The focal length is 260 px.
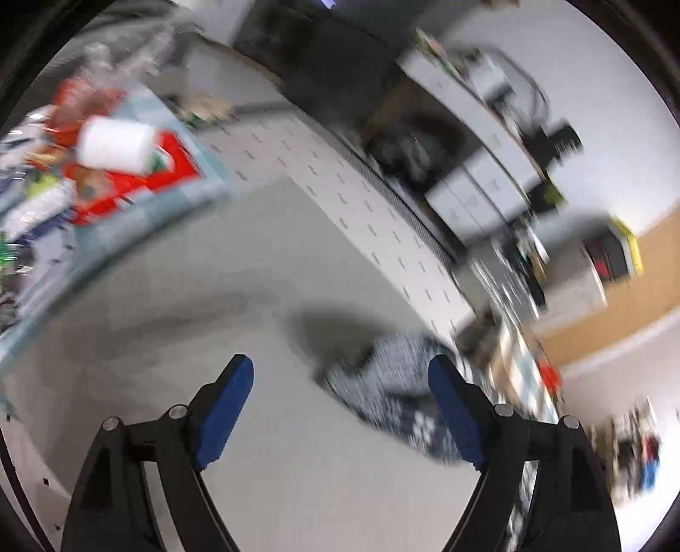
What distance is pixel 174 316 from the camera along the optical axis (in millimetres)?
231

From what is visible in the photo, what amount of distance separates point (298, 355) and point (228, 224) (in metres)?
0.18

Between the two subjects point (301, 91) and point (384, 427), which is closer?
point (384, 427)

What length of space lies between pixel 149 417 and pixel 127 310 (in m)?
0.11

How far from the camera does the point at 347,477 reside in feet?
0.81

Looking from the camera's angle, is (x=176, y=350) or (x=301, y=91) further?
(x=301, y=91)

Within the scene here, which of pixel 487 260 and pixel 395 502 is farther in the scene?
pixel 487 260

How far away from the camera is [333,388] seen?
0.925ft

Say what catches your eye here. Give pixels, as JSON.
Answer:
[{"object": "white roll", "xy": [114, 148]}]

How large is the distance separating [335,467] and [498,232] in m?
1.42

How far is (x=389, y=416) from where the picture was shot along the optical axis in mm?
286

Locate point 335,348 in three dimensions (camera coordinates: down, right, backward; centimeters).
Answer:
(6.8, -0.6, -31.3)

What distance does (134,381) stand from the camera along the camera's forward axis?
0.18 m

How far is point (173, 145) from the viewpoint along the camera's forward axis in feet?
1.03

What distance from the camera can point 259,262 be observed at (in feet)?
1.01

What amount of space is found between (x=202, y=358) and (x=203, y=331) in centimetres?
2.8

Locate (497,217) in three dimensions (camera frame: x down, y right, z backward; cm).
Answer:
(-40.6, 85.3, -121.0)

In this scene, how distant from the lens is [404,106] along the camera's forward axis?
120.0 centimetres
